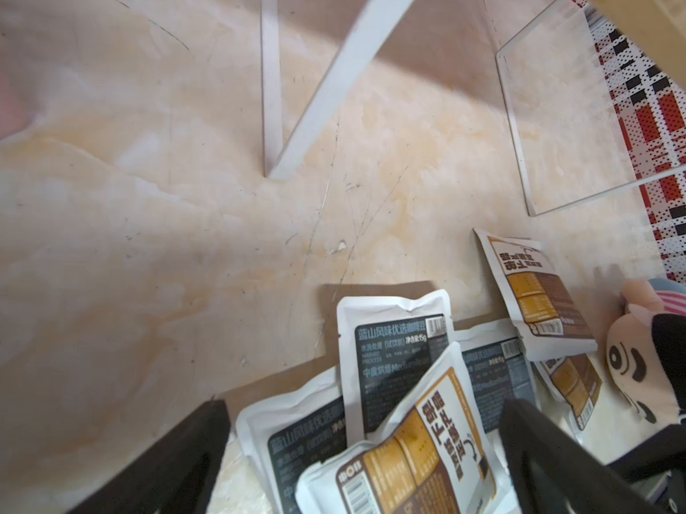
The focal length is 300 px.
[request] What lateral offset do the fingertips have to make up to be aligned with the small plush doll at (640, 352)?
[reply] Roughly 277 mm right for the small plush doll at (640, 352).
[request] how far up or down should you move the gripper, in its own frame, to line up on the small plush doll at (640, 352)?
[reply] For the arm to point straight at the small plush doll at (640, 352), its up/down shift in the gripper's frame is 133 mm down.
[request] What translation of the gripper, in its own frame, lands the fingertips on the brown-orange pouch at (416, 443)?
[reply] The hand-frame displacement from the fingertips to the brown-orange pouch at (416, 443) is 28 mm right, 71 mm down and 35 mm forward.
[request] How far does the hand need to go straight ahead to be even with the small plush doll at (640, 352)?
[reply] Roughly 157 mm ahead of the tips.
